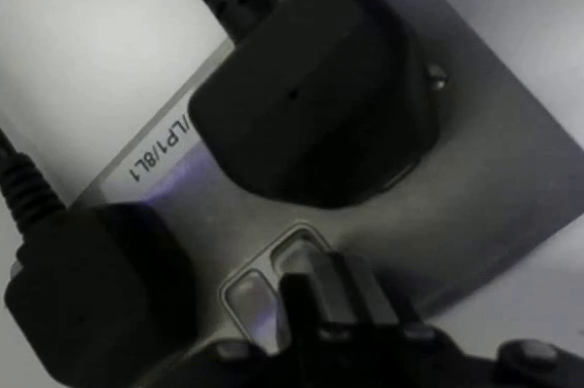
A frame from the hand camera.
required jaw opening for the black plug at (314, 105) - 48 millimeters
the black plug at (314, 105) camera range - 147 millimeters
